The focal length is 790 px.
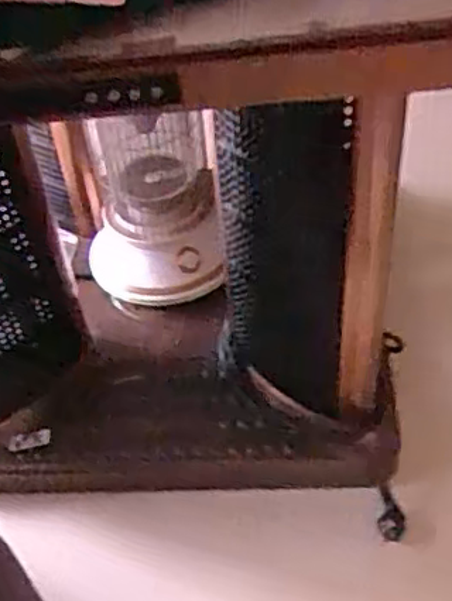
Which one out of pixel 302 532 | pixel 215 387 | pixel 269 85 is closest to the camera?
pixel 269 85

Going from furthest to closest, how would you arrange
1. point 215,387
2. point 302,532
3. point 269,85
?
point 215,387 → point 302,532 → point 269,85

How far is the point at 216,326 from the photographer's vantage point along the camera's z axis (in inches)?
49.29

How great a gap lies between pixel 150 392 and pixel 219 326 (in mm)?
151

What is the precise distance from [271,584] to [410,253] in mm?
711

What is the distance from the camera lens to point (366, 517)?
1.07m

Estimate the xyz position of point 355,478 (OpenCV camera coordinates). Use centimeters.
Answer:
(17.8, 24.9, 109.3)

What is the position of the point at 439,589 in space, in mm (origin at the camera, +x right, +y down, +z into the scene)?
(271, 368, 999)

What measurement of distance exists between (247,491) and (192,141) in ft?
1.75

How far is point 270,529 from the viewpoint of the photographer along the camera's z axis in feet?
3.56

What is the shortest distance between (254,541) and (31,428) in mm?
389

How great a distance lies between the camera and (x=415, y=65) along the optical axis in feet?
1.94

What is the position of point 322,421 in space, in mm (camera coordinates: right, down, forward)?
(138, 175, 1136)

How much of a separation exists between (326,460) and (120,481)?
30.7 centimetres

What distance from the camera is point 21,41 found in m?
0.60

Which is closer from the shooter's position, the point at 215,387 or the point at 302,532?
the point at 302,532

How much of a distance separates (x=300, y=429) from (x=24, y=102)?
26.55 inches

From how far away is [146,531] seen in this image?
111.7cm

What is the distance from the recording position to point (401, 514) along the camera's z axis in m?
1.06

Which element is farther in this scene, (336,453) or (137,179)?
(137,179)

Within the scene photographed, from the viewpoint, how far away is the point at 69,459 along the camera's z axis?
1.17 metres

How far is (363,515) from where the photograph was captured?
1071mm

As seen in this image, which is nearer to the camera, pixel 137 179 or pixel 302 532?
pixel 302 532
